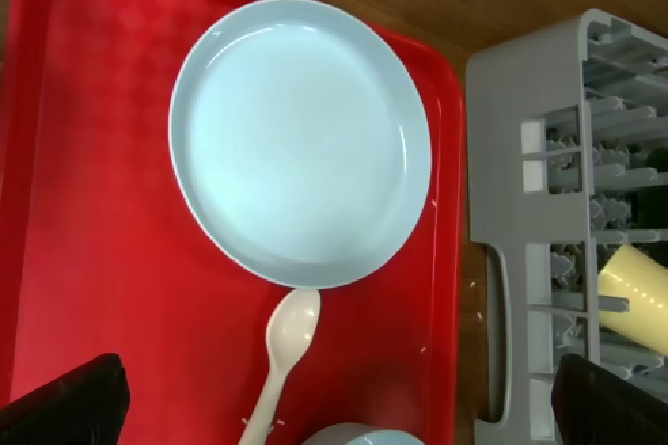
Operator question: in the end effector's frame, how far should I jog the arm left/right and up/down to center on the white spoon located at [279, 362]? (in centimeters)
4.0cm left / 12.7cm down.
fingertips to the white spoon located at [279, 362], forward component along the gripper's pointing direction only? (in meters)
0.135m.
